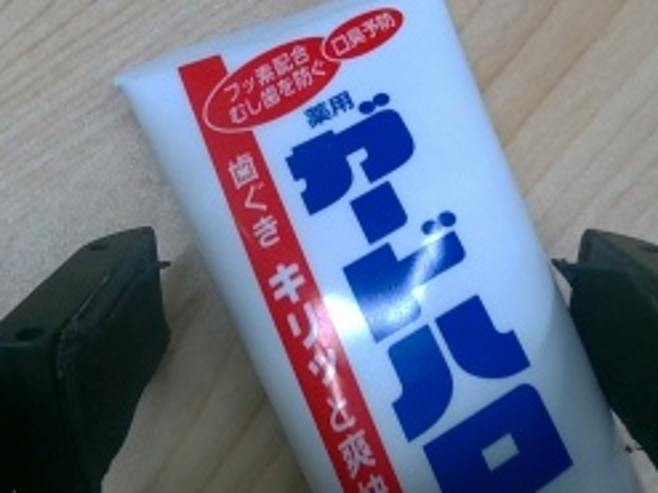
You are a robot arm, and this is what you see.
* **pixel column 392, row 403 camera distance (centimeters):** 8.0
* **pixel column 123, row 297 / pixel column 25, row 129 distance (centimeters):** 5.2
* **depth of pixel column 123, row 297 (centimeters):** 7.6
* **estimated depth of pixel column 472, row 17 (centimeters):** 11.5
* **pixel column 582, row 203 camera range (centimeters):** 11.0
